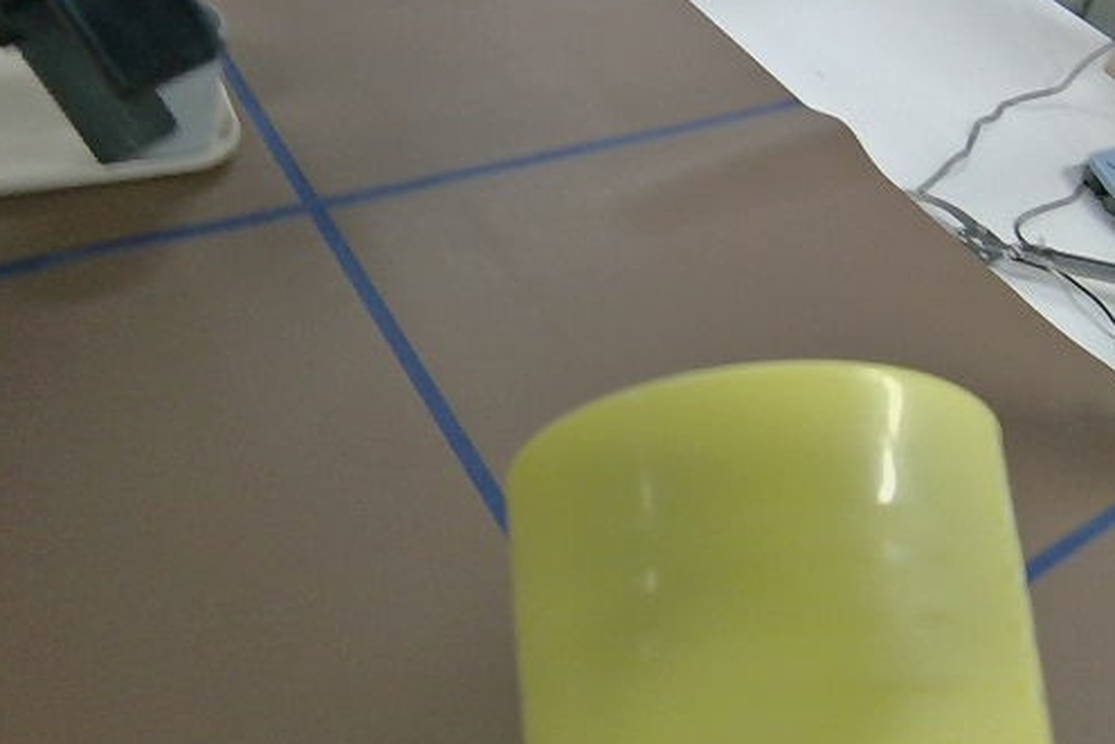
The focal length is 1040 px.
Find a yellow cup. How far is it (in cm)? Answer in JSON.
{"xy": [772, 601], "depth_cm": 11.2}
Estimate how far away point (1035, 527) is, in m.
0.569
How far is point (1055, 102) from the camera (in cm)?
118.5
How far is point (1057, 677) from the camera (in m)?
0.500
